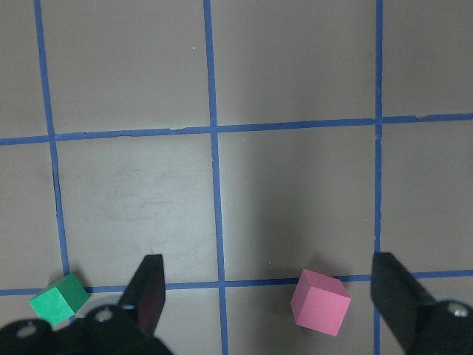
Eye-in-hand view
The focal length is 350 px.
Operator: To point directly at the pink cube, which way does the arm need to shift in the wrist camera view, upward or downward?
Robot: down
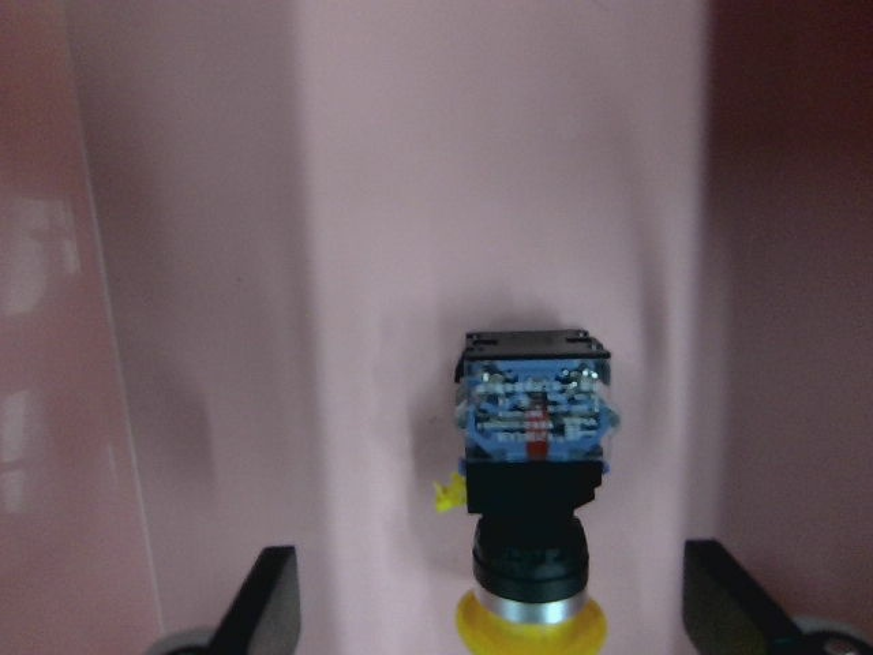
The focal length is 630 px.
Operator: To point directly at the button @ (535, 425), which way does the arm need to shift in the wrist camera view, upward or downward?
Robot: up
